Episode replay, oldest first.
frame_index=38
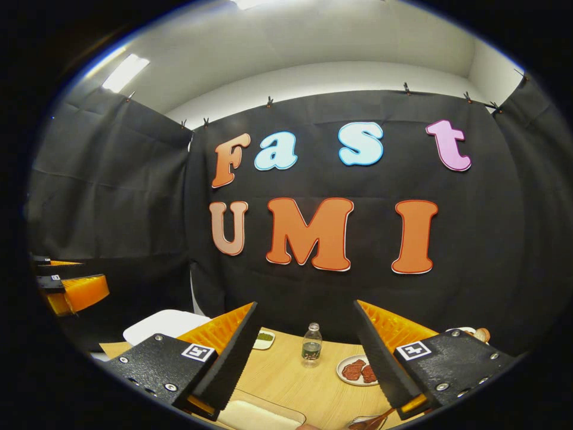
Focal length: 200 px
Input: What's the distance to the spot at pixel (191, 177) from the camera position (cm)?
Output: 95.9 centimeters
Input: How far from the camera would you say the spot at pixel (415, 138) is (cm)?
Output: 55.9 centimeters
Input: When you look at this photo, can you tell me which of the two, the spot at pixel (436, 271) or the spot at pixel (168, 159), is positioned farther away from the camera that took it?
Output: the spot at pixel (168, 159)
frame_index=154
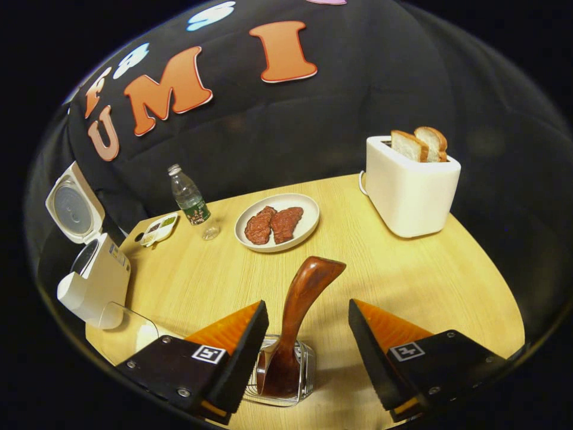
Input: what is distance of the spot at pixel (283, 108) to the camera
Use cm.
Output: 45.2 centimeters
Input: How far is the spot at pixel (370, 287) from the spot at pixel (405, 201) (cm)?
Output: 15.7 centimeters
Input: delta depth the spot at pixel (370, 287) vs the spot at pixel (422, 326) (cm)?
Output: 8.3 centimeters
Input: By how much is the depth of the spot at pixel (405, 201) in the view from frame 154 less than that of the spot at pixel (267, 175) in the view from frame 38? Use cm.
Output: 56.6 centimeters
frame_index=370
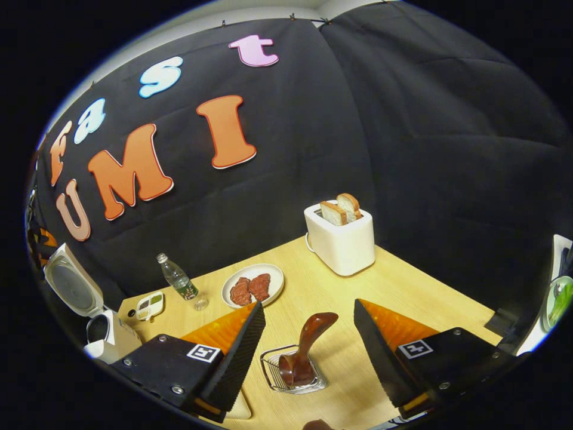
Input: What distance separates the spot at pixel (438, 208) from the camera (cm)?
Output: 47.8 centimeters
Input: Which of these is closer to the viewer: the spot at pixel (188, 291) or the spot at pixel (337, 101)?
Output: the spot at pixel (188, 291)
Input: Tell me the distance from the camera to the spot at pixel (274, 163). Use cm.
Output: 64.2 centimeters
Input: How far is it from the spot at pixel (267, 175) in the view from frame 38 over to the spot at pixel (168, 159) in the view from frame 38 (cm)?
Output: 70.0 centimeters
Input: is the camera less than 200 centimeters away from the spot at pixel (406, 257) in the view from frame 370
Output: yes
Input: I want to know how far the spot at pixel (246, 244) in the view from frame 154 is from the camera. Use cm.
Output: 36.4 centimeters
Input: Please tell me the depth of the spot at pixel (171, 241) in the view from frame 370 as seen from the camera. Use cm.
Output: 61.7 centimeters
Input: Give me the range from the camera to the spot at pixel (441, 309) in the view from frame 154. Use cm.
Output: 16.4 centimeters
